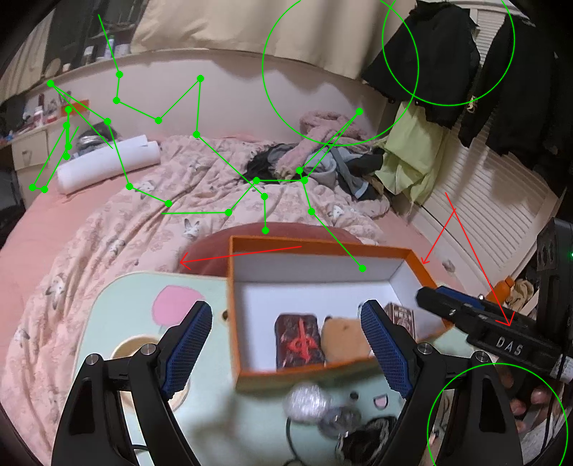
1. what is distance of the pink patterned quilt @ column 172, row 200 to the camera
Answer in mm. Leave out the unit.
582
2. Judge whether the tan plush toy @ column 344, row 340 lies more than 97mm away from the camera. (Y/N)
Y
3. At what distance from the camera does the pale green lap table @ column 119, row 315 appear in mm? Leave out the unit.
166
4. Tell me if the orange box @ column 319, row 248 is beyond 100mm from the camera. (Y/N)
Y
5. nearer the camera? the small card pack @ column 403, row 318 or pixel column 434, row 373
pixel column 434, row 373
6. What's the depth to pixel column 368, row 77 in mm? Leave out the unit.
870
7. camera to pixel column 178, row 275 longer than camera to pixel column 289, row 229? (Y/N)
N
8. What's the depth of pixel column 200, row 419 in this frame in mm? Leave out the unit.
123
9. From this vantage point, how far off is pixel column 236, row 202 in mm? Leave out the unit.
550
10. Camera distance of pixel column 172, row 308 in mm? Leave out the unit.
194
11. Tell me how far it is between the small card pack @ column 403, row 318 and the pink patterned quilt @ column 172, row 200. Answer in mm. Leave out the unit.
632
